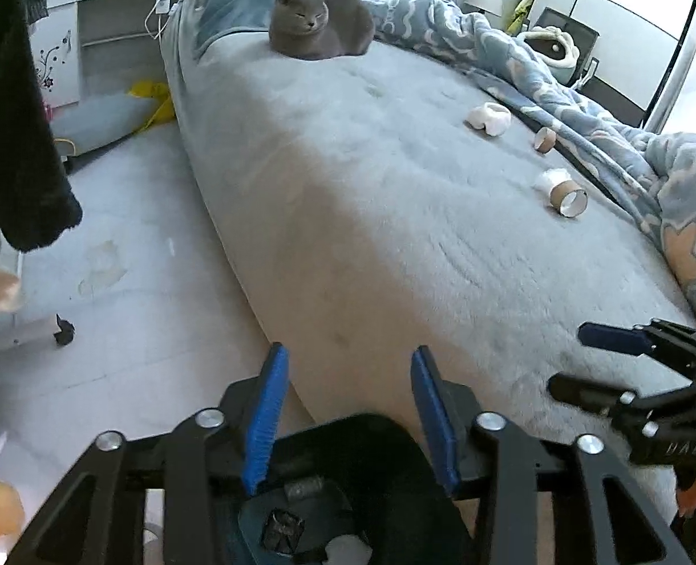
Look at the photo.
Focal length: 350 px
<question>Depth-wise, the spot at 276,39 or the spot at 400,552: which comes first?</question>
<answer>The spot at 400,552</answer>
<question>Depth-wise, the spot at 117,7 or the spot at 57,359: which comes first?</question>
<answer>The spot at 57,359</answer>
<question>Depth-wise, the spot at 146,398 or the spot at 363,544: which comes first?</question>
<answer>The spot at 363,544</answer>
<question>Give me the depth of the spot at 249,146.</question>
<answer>48.3 centimeters</answer>
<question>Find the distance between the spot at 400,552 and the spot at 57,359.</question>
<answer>66.5 centimeters</answer>
